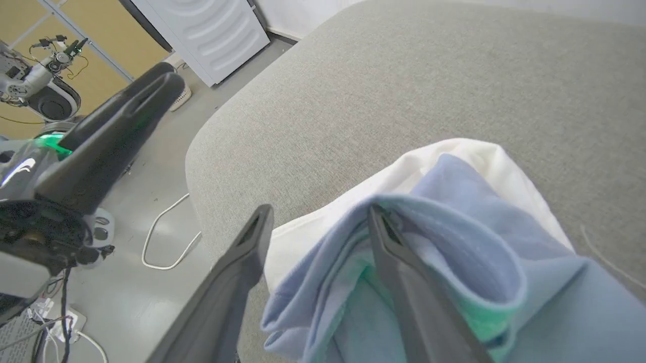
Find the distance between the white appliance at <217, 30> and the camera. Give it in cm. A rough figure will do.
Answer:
155 centimeters
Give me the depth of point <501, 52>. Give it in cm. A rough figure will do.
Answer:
24 centimeters
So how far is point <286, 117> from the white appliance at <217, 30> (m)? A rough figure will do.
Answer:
1.65 meters
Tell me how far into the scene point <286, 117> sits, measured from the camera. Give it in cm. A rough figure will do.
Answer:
30 centimeters
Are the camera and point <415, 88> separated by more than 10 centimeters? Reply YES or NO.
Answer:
YES
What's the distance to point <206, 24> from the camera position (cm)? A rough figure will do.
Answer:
151 centimeters
